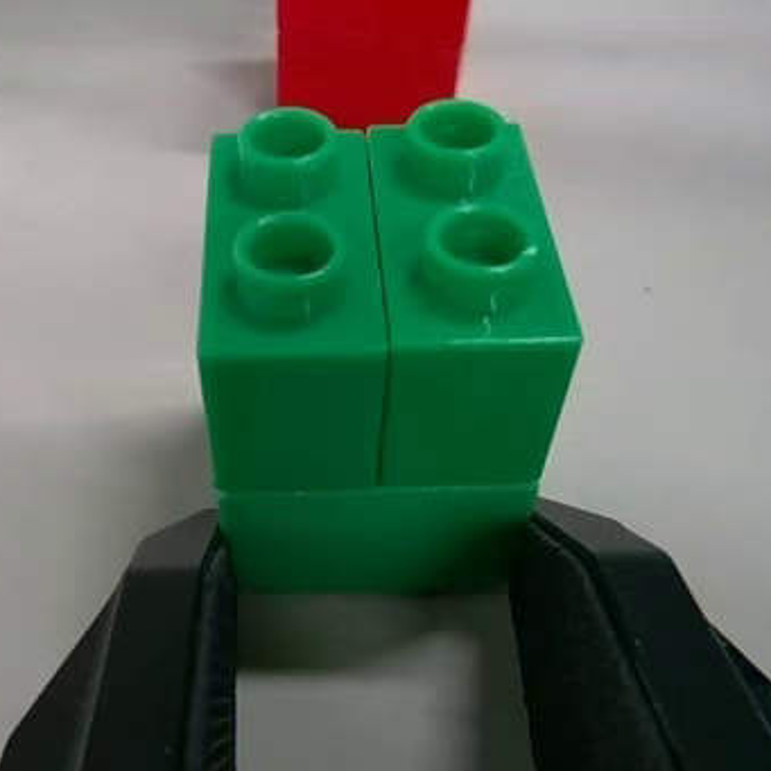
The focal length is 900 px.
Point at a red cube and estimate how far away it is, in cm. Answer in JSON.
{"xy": [374, 23], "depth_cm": 13.5}
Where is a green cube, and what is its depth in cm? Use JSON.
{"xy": [387, 328], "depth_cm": 7.7}
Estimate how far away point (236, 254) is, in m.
0.079
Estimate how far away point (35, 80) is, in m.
0.161
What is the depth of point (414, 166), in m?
0.088
